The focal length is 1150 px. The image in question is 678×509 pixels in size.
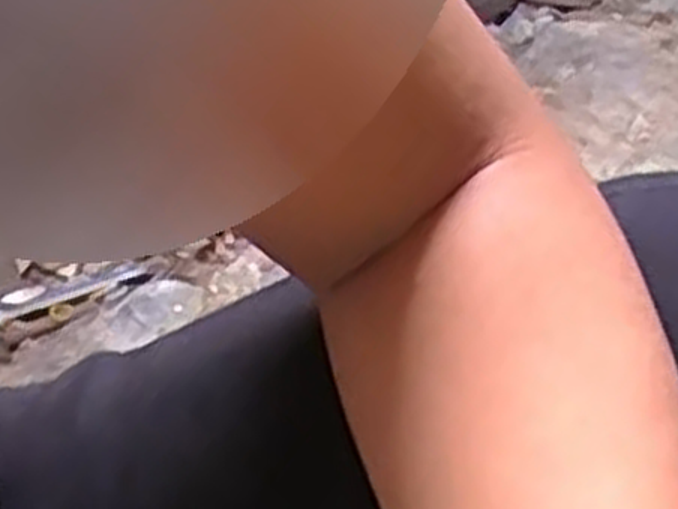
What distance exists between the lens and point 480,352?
29.4cm

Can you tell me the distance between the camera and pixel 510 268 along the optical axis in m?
0.301

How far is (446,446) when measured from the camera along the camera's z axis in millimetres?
296

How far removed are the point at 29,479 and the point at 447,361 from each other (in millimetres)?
191

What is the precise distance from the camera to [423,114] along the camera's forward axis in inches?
12.35

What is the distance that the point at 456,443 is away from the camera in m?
0.293

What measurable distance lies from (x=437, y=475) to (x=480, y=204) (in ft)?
0.237

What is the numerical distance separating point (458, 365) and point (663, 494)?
6.0cm

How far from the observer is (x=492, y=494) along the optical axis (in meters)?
0.284

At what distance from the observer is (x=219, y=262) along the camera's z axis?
1068 millimetres

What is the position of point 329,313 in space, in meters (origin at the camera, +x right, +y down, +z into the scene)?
(-0.003, 0.018, 0.356)

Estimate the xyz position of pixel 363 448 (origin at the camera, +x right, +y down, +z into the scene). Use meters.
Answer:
(0.008, 0.055, 0.334)

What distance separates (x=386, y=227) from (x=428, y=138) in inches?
1.31

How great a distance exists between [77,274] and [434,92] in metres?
0.822

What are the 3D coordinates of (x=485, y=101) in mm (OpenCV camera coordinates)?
(40, -42, 314)

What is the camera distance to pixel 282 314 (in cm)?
41.3

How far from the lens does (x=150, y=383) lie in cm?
42.5

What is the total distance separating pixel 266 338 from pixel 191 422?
0.038 metres
